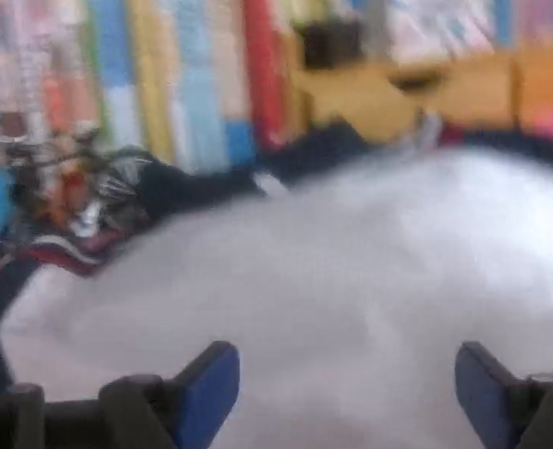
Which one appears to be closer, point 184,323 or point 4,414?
point 4,414

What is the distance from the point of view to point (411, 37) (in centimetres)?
46.9

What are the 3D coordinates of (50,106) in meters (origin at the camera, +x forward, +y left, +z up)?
(0.388, 0.170, 0.086)

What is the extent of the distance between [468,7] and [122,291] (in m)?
0.410

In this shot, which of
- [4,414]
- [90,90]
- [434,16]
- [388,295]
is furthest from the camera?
[434,16]

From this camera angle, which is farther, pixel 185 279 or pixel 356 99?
pixel 356 99

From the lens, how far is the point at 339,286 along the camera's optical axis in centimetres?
23.1

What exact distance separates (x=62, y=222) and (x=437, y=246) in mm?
273

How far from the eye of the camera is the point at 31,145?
384 millimetres

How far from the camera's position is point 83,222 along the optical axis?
383 mm

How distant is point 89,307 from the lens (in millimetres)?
253

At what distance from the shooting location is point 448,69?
1.599 feet

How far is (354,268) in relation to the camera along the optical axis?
0.236 meters

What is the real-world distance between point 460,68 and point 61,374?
1.417ft

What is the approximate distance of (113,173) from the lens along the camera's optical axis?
401mm

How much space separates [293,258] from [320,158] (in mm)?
171

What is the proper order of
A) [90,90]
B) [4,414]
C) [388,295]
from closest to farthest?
[4,414]
[388,295]
[90,90]

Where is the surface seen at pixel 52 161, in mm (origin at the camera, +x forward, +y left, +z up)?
(393, 167, 46)

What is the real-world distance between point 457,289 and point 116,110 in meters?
0.304

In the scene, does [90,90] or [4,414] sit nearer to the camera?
[4,414]

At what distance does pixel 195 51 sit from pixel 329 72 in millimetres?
110

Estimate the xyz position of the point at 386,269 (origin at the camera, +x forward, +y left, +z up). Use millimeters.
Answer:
(235, -46, -19)

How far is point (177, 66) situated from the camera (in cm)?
43.1
